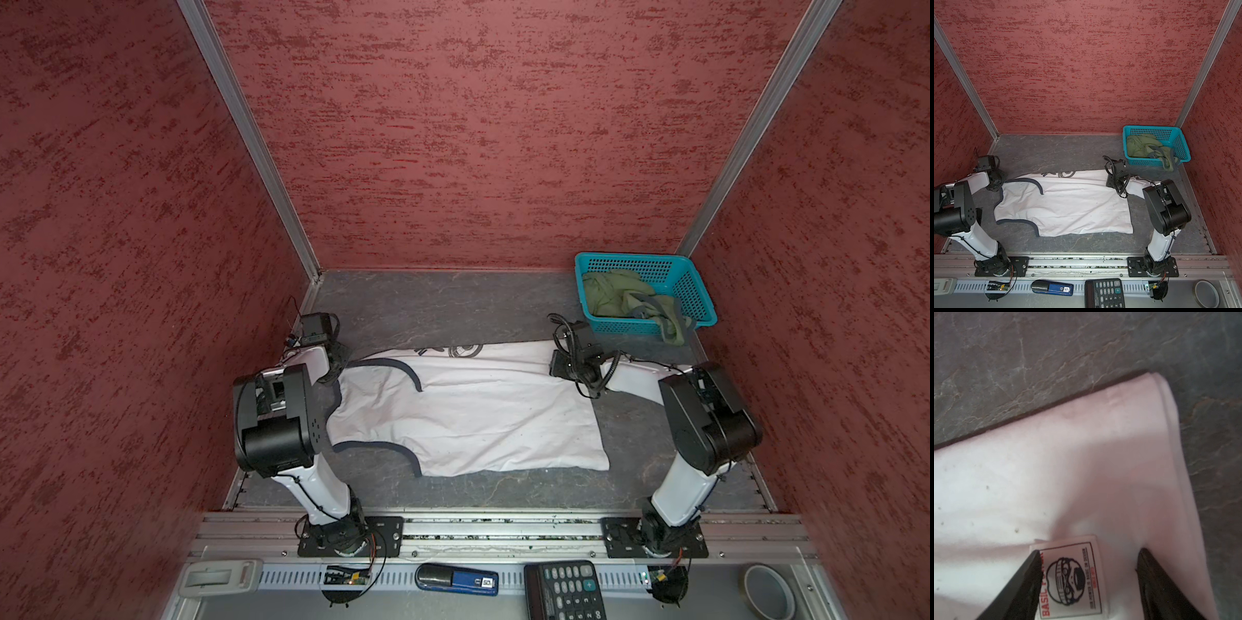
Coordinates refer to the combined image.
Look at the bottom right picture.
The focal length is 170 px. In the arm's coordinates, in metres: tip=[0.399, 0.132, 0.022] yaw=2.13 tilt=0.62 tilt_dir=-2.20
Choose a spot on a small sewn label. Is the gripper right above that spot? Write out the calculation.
Small sewn label: at (1073, 578)
Where the gripper would land: (1087, 556)
Offset right in the image ≈ -0.008 m
Offset up in the image ≈ -0.011 m
Image right, in the arm's axes = (cos(yaw), sin(yaw)) = (cos(2.13), sin(2.13)) = (-0.531, 0.848)
Image up, in the arm's axes = (-sin(yaw), cos(yaw)) = (-0.848, -0.531)
Move = offset right * image right + offset up * image up = -0.008 * (-0.531, 0.848) + (-0.011) * (-0.848, -0.531) = (0.014, -0.001) m
New position = tip + move = (0.399, 0.132) + (0.014, -0.001) = (0.413, 0.131) m
Distance to move = sqrt(0.014^2 + (-0.001)^2) = 0.014 m
Lined up (within 0.02 m)? 0.014 < 0.02, so yes
